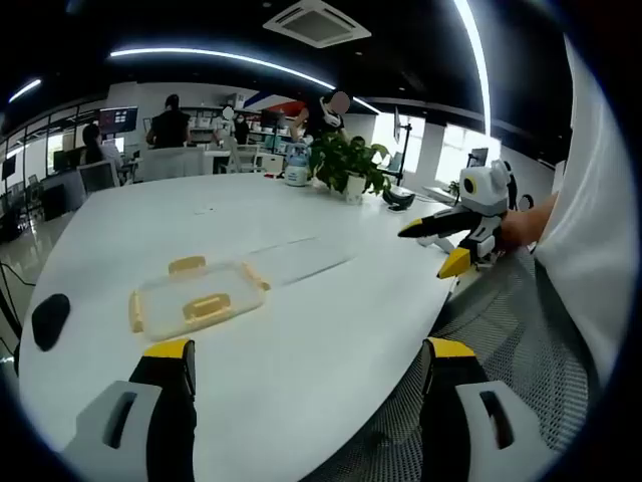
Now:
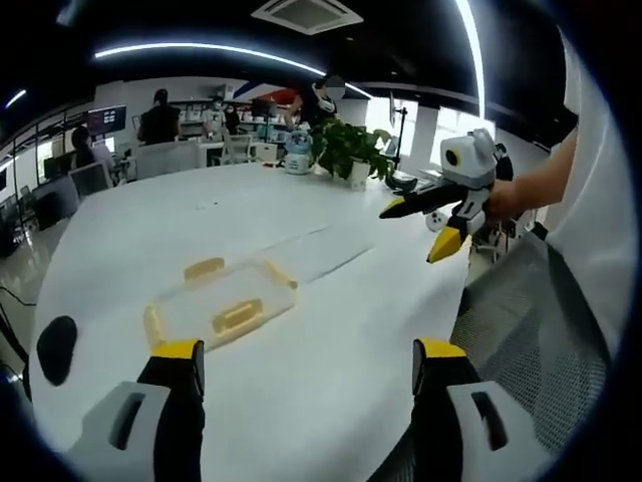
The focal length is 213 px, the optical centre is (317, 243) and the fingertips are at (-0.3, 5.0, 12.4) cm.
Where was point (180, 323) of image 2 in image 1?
[159, 310]
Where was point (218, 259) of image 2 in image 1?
[200, 258]
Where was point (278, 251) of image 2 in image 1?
[259, 256]
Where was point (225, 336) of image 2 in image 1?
[194, 324]
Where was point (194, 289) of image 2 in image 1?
[175, 282]
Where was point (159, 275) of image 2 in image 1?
[149, 267]
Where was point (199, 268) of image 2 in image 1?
[182, 264]
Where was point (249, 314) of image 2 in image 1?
[217, 306]
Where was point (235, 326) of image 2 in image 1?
[203, 316]
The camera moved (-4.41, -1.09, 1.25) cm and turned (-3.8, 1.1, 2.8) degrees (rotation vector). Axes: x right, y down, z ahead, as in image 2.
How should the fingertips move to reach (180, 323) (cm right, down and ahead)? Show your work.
Match in image 1: (159, 310)
Lens distortion: too large to triangulate
Estimated depth ≈ 19.7 cm
Right of the camera ≈ -15.8 cm
Down from the camera ≈ 9.3 cm
Offset = (right, down, depth) - fingertips = (-15.8, 9.3, 19.7) - (-0.3, 5.0, 12.4) = (-15.5, 4.3, 7.3) cm
Would closing now pinch that exact spot? no
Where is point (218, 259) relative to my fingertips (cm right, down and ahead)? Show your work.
Match in image 1: (200, 258)
Lens distortion: too large to triangulate
Estimated depth ≈ 26.5 cm
Right of the camera ≈ -13.3 cm
Down from the camera ≈ 2.2 cm
Offset = (right, down, depth) - fingertips = (-13.3, 2.2, 26.5) - (-0.3, 5.0, 12.4) = (-13.0, -2.8, 14.1) cm
Would closing now pinch that exact spot? no
